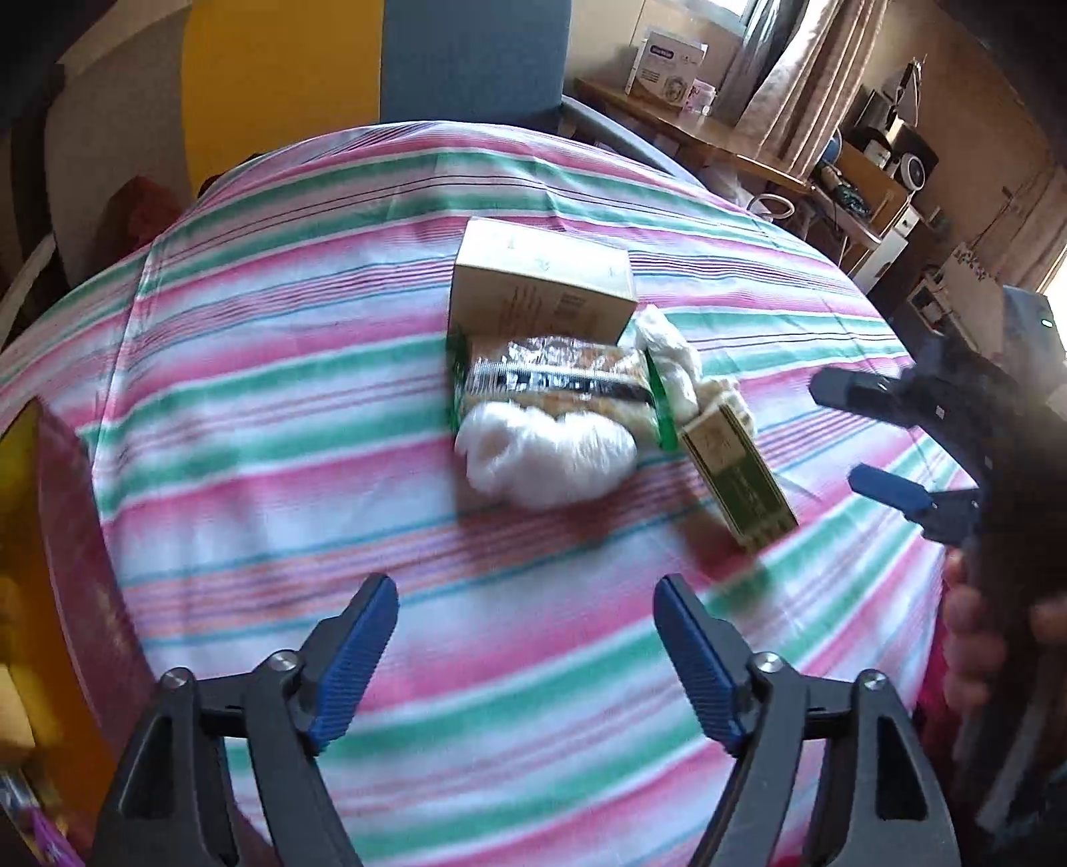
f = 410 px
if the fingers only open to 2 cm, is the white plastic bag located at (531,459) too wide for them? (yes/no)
Yes
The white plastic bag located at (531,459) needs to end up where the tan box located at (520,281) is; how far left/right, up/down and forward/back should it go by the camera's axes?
Left by 0.5 cm, then up by 9.2 cm, then forward by 3.3 cm
